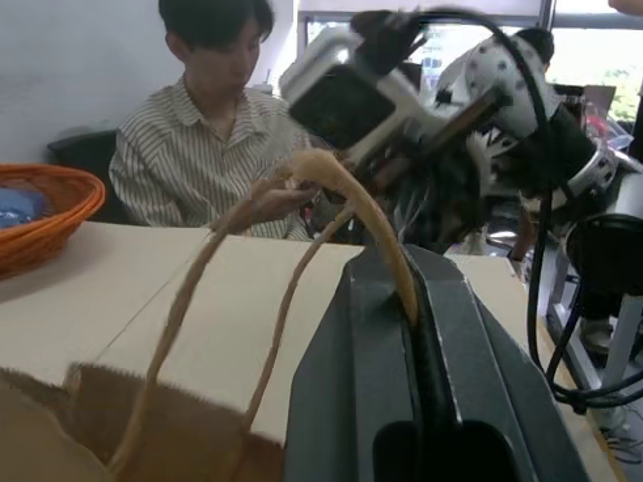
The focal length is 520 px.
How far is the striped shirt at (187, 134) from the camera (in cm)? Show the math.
Physical size: about 25.4 cm
Opposite edges: (155, 94), (239, 198)
Size in the image = sqrt((239 - 155)^2 + (198 - 94)^2) = 134 px
Depth = focal length * physical size / size in the image = 520 * 25.4 / 134 = 98.6 cm
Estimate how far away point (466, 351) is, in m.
0.064
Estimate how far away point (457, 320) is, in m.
0.068
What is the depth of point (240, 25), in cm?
89.7
